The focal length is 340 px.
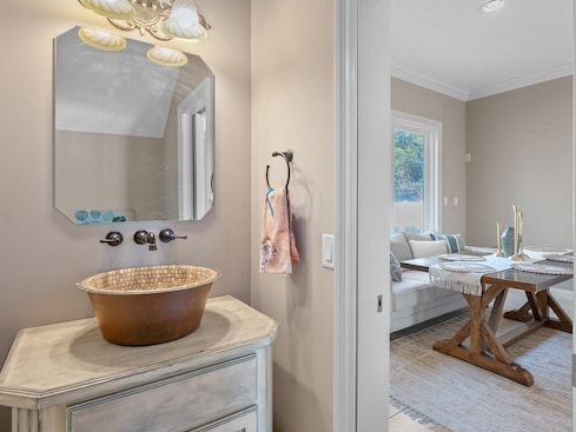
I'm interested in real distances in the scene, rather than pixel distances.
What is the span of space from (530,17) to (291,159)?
295 cm

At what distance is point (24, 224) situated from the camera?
4.22ft

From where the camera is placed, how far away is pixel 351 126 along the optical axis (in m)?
1.20

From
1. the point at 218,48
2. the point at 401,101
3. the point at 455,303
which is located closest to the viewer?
the point at 218,48

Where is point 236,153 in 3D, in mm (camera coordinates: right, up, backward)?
(-263, 319, -1738)

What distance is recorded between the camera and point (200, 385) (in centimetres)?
110

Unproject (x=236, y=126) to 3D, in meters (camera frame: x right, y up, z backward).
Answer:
(-0.26, 0.46, -1.73)

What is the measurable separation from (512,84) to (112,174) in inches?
204

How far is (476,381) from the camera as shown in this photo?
2.39 metres

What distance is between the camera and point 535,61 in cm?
393

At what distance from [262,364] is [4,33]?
1.50 metres

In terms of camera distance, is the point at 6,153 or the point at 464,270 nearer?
the point at 6,153

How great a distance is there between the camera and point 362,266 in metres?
1.24

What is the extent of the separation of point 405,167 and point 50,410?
4567 mm

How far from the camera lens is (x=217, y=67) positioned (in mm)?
1659

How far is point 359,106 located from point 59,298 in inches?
53.4

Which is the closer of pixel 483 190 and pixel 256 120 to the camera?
pixel 256 120

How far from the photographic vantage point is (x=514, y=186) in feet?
15.5

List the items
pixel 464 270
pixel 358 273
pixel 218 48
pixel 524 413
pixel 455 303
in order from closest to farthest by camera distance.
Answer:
pixel 358 273 < pixel 218 48 < pixel 524 413 < pixel 464 270 < pixel 455 303

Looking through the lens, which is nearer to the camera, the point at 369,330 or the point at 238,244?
the point at 369,330

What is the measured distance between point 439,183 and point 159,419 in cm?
477

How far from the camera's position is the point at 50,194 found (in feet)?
4.37

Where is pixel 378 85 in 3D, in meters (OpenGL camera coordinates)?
(0.34, 0.49, -1.26)
